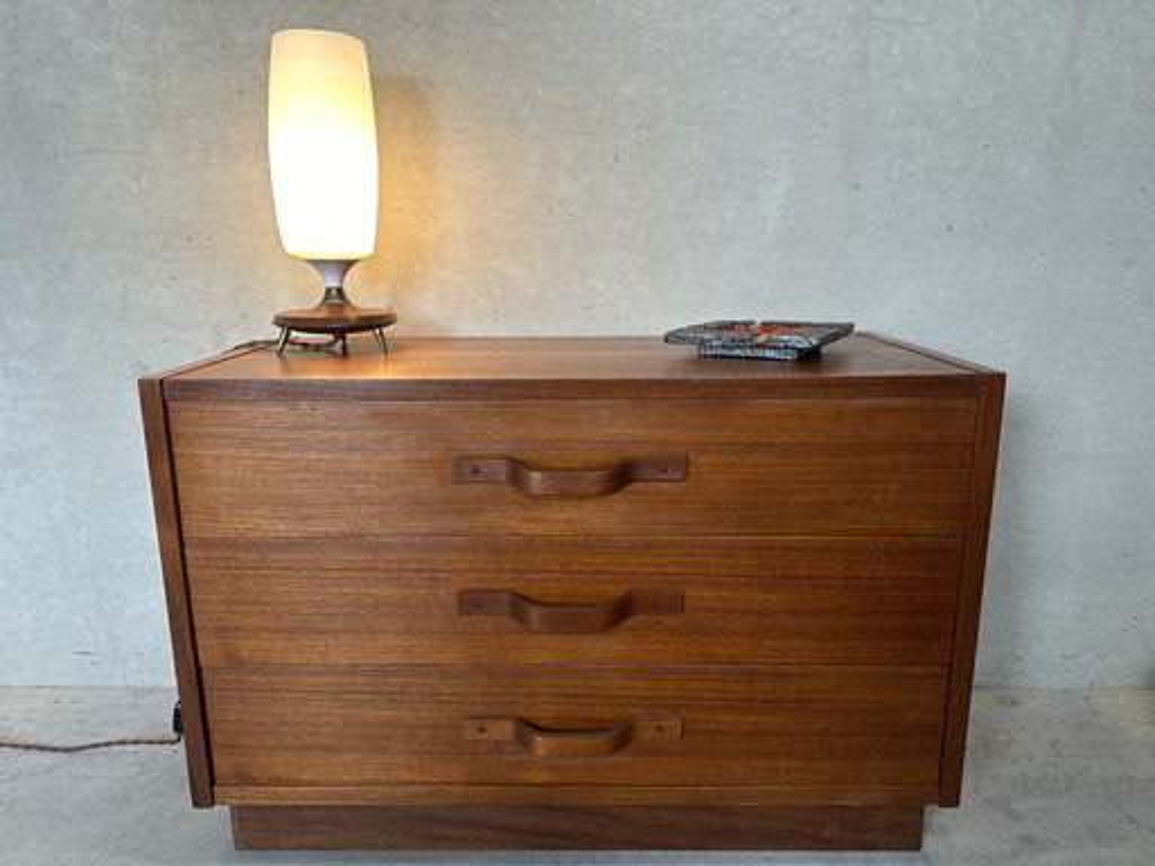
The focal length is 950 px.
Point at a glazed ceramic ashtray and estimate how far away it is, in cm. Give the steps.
Pixel: (759, 339)
Edges: (664, 339), (853, 328)
Size in pixels = √((853 - 664)² + (339 - 328)²) = 189 px
Real size ≈ 20.9 cm
Depth = focal length · real size / size in pixels = 950 · 20.9 / 189 = 105.1 cm
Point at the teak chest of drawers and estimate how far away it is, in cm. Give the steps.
Pixel: (574, 591)
Edges: (168, 591), (980, 591)
Size in pixels = 980 - 168 = 812 px
Real size ≈ 84.7 cm
Depth = focal length · real size / size in pixels = 950 · 84.7 / 812 = 99.1 cm
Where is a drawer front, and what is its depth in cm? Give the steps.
Pixel: (569, 467)
Edges: (177, 474), (968, 461)
Size in pixels = √((968 - 177)² + (474 - 461)²) = 791 px
Real size ≈ 80.0 cm
Depth = focal length · real size / size in pixels = 950 · 80.0 / 791 = 96.1 cm
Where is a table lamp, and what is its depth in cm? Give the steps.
Pixel: (323, 174)
Edges: (314, 30), (337, 343)
Size in pixels = √((337 - 314)² + (343 - 30)²) = 314 px
Real size ≈ 36.6 cm
Depth = focal length · real size / size in pixels = 950 · 36.6 / 314 = 110.7 cm
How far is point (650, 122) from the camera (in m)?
1.238
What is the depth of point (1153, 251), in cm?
126.6
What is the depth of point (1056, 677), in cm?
140.7
